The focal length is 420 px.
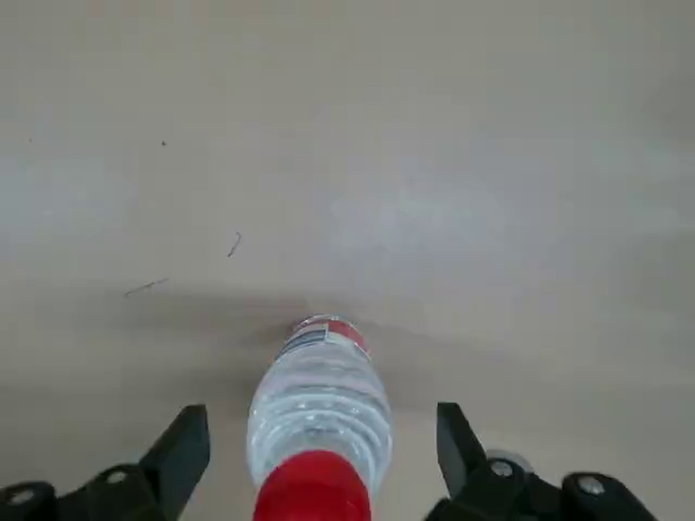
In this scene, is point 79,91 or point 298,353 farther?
point 79,91

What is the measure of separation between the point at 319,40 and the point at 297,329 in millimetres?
221

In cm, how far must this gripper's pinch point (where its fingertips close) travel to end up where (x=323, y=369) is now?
2.8

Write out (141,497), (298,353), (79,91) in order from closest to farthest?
(141,497)
(298,353)
(79,91)

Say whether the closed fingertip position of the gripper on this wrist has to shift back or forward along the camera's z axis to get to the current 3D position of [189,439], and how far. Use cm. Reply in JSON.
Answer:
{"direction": "back", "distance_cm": 2.9}

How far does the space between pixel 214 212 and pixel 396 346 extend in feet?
0.572

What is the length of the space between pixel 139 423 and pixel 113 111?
0.242 m

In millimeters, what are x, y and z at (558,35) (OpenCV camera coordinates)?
(163, -176, 323)

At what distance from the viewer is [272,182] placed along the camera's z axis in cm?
32.3

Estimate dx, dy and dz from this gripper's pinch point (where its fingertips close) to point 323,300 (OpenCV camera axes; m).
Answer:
(-0.011, -0.026, 0.168)

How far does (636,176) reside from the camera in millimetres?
324

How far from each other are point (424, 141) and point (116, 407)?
31.4 centimetres

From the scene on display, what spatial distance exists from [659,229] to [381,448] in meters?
0.300

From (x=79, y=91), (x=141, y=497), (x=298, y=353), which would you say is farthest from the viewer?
(x=79, y=91)

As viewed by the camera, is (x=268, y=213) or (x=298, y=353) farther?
(x=268, y=213)

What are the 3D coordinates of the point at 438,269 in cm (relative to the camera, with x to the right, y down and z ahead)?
(6.9, 0.6, 32.4)

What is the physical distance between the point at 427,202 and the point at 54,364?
0.313m

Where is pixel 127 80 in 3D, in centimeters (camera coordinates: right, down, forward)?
(-17.1, -14.0, 32.1)

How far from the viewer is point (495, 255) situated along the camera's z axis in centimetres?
32.4

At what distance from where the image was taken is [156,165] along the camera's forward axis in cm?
32.2

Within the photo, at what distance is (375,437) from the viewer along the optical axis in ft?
0.507

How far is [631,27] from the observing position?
1.062ft

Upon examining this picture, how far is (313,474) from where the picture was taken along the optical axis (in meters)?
0.114

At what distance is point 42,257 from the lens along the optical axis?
0.322m

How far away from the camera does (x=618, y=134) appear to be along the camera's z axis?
0.324 meters

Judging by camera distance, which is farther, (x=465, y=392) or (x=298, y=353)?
(x=465, y=392)

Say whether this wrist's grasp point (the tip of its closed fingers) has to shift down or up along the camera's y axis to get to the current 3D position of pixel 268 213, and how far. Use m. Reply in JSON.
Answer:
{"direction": "up", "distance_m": 0.092}
